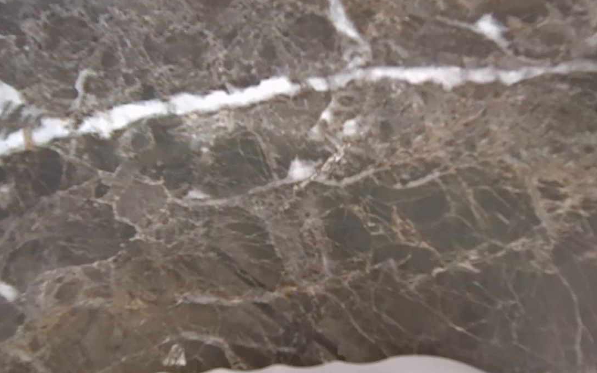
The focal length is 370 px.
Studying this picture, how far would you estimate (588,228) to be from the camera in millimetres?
106

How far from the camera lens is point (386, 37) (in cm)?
11.9

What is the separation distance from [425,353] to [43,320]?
0.113 meters

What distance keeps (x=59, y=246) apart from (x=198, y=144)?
1.95 inches

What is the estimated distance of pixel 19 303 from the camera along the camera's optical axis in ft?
0.366

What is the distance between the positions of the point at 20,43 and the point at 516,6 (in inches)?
6.04

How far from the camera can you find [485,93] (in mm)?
114

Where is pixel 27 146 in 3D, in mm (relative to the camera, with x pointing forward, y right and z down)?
(119, -81, -10)

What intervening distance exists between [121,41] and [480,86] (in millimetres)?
111

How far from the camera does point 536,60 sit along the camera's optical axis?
115mm

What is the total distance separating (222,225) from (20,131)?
6.7 cm

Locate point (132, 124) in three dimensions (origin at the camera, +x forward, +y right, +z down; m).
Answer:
(0.119, -0.050, -0.017)

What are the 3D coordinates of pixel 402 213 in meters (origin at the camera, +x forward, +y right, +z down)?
(0.110, 0.031, 0.008)

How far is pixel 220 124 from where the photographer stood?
11.7cm

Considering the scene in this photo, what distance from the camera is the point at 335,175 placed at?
113 mm

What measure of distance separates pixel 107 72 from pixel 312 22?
0.064 metres

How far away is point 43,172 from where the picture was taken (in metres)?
0.118

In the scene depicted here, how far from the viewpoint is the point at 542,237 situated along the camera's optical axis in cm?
10.6
